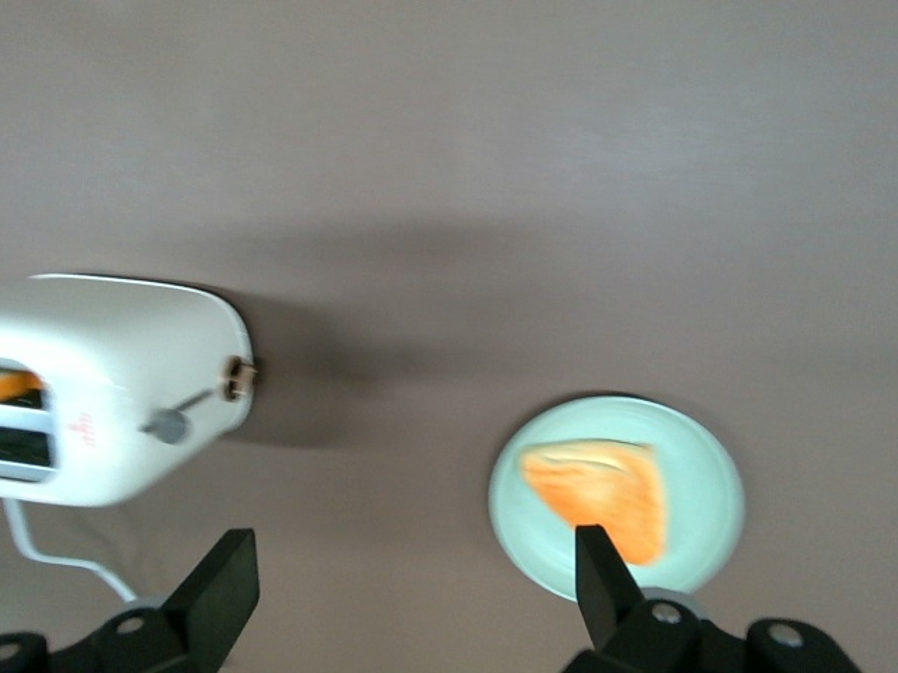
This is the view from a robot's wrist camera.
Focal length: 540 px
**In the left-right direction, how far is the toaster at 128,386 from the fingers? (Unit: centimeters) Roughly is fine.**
The horizontal offset in the image from the tool tip to the toaster at 128,386 is 20 cm to the left.

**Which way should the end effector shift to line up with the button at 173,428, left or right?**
Aligning the TCP with the button at 173,428 requires a shift to the left.

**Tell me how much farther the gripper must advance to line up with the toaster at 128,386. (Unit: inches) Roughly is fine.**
The forward distance from the fingertips along the gripper's axis to the toaster at 128,386 is 7 in.

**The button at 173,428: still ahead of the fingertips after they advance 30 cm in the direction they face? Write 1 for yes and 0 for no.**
0

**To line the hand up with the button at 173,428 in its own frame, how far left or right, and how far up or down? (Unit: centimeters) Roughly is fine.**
To center the button at 173,428 on the tool axis, the gripper moves 18 cm to the left and 3 cm down.

